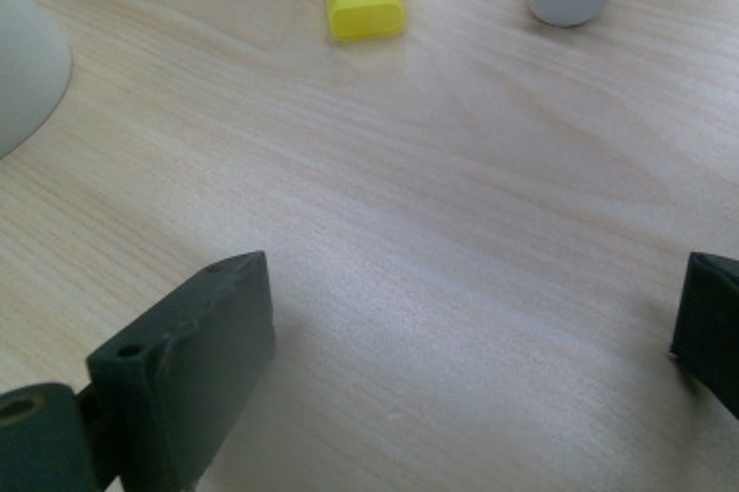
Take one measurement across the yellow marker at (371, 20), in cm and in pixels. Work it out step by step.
Real span ≈ 2.4 cm
Opposite edges: (329, 20), (405, 20)
Apparent span = 405 - 329 = 76 px
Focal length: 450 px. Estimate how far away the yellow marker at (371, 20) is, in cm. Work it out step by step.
Distance from the camera = focal length * real span / apparent span = 450 * 2.4 / 76 = 14.2 cm
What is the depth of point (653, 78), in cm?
13.6
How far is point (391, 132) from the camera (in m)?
0.127
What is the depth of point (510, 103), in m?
0.132
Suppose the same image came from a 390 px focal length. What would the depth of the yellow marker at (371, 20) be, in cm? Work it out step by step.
Distance from the camera = focal length * real span / apparent span = 390 * 2.4 / 76 = 12.3 cm
